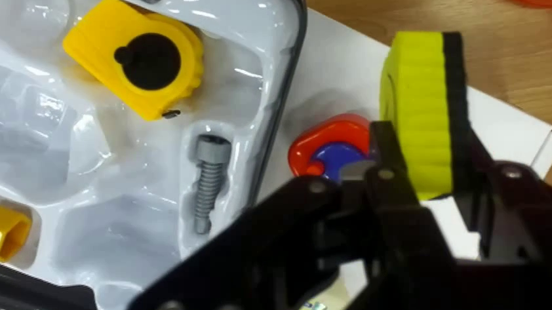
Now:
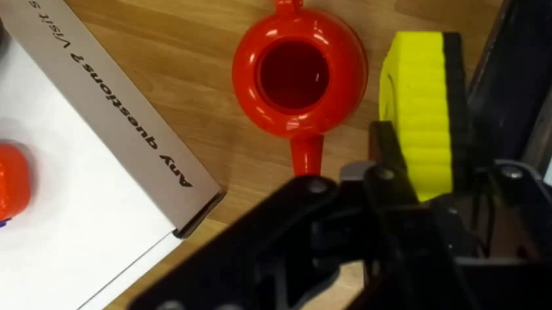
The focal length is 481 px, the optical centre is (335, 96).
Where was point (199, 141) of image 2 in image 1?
hidden
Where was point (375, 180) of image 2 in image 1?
on the gripper
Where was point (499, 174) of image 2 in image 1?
on the gripper
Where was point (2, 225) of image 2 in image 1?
hidden
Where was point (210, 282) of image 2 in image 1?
on the gripper
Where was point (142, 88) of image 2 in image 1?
[376, 35]
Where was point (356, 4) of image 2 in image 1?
out of view
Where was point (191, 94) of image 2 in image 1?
[429, 17]
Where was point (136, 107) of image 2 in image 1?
hidden
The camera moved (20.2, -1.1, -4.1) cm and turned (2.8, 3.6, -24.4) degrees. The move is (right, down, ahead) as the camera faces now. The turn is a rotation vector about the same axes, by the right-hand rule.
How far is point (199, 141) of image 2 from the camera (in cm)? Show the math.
In image 1: hidden, so can't triangulate
Depth ≈ 44.7 cm
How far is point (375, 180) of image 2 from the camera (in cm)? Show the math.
In image 1: it moves with the camera, so can't triangulate
Depth ≈ 12.5 cm
